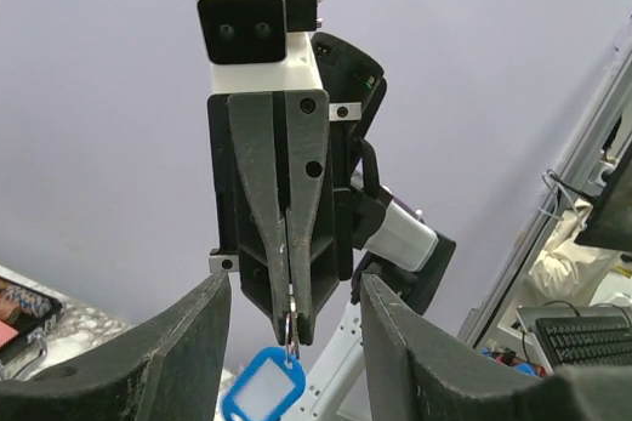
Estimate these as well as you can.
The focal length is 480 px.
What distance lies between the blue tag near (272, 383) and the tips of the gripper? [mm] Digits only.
47
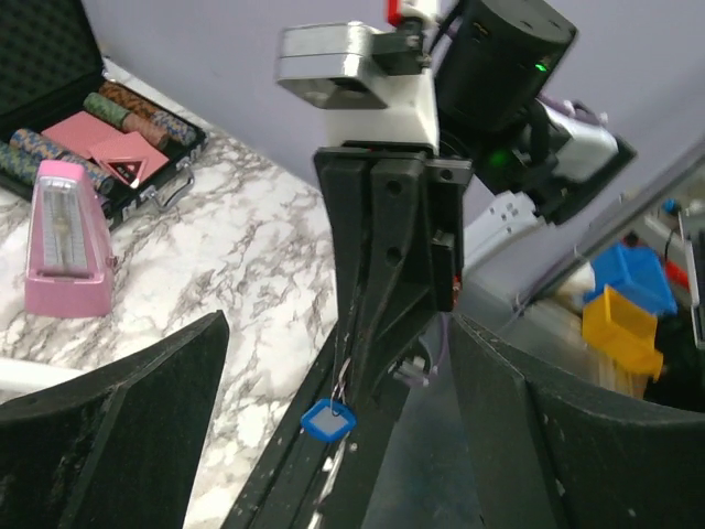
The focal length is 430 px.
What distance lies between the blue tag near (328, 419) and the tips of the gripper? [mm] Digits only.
92
